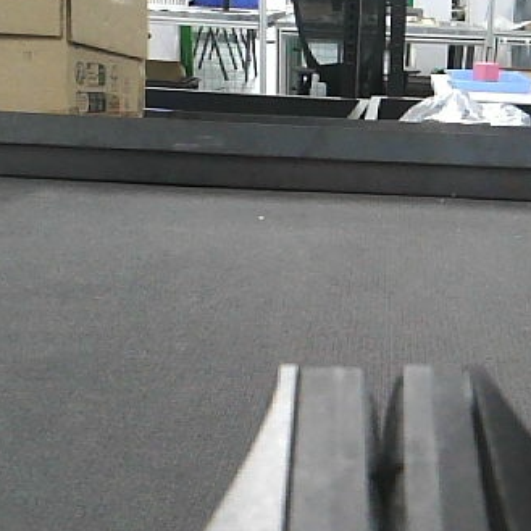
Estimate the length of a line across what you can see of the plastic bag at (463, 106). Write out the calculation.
Physical size ≈ 20.8 cm
Edge pixels: (414, 105), (519, 109)
Size in the image = sqrt((519 - 414)^2 + (109 - 105)^2) = 105 px
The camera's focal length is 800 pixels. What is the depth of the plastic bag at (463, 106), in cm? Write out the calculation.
Distance from the camera = focal length * physical size / size in the image = 800 * 20.8 / 105 = 158.5 cm
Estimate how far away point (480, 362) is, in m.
0.519
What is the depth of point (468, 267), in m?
0.694
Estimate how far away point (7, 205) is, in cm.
81.0
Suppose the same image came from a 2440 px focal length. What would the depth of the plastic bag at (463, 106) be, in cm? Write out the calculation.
Distance from the camera = focal length * physical size / size in the image = 2440 * 20.8 / 105 = 483.4 cm
